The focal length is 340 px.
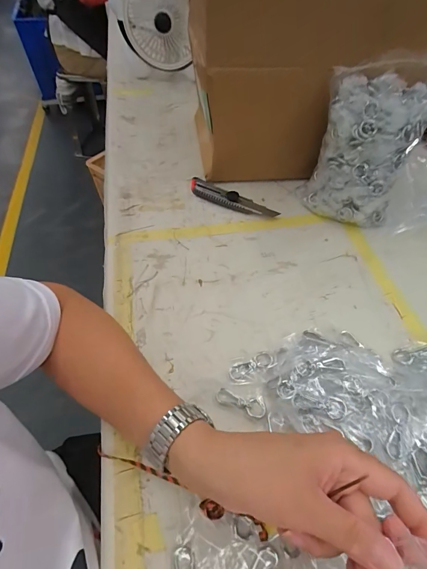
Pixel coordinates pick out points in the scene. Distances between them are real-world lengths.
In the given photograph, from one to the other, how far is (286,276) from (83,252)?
4.547 feet

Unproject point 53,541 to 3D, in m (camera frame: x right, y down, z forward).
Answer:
(-0.120, 0.193, 0.255)

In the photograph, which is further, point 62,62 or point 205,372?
point 62,62

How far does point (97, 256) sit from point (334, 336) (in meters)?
1.432

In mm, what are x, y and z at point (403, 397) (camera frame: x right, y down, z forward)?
(205, 122, 356)

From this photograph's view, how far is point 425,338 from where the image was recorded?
431 millimetres

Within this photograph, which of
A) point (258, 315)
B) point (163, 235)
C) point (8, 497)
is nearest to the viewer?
point (8, 497)

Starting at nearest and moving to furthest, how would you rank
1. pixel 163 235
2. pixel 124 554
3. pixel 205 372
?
pixel 124 554 → pixel 205 372 → pixel 163 235

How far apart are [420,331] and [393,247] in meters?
0.161

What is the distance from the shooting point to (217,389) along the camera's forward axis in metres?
0.384

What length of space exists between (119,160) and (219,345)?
1.451 ft

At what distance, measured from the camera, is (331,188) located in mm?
526

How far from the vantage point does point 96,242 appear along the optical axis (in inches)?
64.20

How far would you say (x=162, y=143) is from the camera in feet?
2.370

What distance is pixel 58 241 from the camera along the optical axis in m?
1.706

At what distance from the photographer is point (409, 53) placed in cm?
46.3

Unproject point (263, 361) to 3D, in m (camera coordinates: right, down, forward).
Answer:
(0.061, 0.094, 0.409)

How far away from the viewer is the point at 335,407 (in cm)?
35.4

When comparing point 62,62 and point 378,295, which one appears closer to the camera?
point 378,295

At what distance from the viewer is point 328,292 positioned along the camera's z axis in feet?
1.566

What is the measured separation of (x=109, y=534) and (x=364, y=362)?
1.002 feet

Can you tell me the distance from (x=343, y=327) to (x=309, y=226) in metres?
0.199

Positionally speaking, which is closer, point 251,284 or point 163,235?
point 251,284
